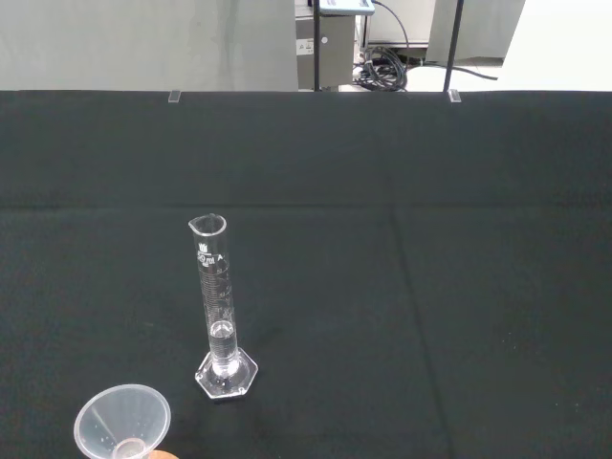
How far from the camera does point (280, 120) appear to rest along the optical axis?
975 millimetres

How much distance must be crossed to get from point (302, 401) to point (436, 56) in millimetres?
2297

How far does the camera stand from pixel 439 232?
0.764 m

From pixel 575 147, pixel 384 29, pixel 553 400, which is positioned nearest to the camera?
pixel 553 400

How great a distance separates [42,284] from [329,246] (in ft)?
1.120

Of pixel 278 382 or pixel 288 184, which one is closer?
pixel 278 382

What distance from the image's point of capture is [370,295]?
677 mm

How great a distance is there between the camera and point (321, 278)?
696mm

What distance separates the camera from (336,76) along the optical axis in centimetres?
228.3

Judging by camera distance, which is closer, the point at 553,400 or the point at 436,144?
the point at 553,400

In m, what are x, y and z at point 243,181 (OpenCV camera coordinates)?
(-0.094, -0.071, 0.844)

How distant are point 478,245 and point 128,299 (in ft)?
1.420

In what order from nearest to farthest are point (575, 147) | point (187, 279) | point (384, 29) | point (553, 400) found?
point (553, 400), point (187, 279), point (575, 147), point (384, 29)

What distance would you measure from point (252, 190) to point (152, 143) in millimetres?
202

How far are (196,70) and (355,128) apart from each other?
1.048 metres

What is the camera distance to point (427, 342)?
626mm

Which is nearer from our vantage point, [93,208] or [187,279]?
[187,279]

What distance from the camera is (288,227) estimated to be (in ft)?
2.521

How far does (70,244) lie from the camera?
2.407 ft

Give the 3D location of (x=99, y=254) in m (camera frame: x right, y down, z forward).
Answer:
(-0.256, 0.030, 0.720)

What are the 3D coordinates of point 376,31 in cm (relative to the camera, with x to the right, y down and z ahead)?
(32.2, -95.2, 279.8)

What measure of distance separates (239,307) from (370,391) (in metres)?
0.176

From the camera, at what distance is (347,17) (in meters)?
2.150
